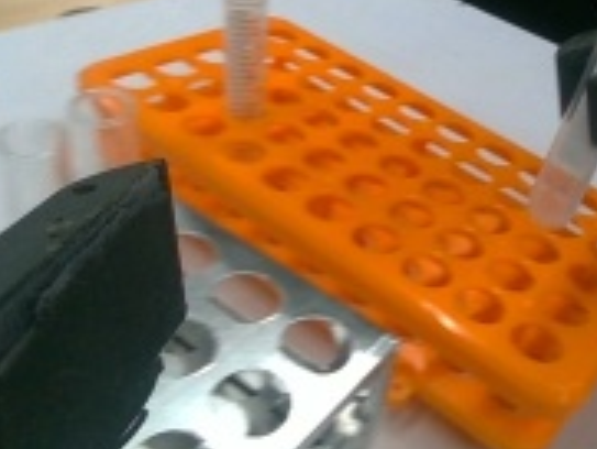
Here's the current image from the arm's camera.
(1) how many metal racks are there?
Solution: just one
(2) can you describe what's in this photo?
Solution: an orange plastic rack with rows of round holes sits on a white surface, next to a shiny metal rack with larger holes. a few clear tubes are around them, some at the left and one standing at the top of the orange rack. dark gripper parts show at the left and right edges, and the picture is a bit blurry.
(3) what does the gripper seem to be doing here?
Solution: it looks like it's moving clear test tubes to or from a rack.
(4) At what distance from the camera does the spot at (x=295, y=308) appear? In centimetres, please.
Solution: 19 centimetres
